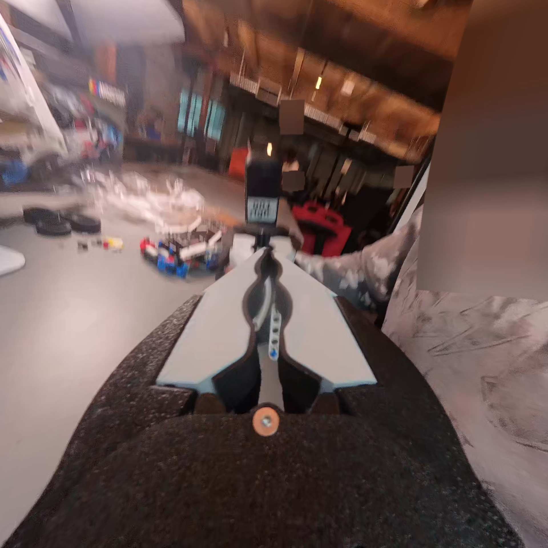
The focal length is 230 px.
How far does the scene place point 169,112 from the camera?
322.4cm

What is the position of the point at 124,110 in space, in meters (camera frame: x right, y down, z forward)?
(-0.387, -0.421, 0.593)

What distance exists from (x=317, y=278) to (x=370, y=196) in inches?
46.82

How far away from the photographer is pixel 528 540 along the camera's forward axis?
0.136 m

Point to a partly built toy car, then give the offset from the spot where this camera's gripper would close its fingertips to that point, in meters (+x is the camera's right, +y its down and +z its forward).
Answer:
(183, 252), offset (-0.158, -0.024, 0.250)

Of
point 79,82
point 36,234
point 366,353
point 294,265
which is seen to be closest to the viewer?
point 366,353

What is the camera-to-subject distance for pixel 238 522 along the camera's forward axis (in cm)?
3.9

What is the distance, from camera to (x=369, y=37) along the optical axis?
3.108m

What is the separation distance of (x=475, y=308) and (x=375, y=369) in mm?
212

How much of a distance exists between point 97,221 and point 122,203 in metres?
0.122

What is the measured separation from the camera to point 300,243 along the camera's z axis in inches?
10.50

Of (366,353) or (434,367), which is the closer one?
(366,353)

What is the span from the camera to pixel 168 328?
0.080m

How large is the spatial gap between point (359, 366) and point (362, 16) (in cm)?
448.7

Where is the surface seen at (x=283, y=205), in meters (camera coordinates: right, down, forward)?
(0.063, -0.457, 1.526)

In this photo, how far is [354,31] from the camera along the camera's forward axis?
310.2 centimetres

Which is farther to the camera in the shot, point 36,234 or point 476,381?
point 36,234

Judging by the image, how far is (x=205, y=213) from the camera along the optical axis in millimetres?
636
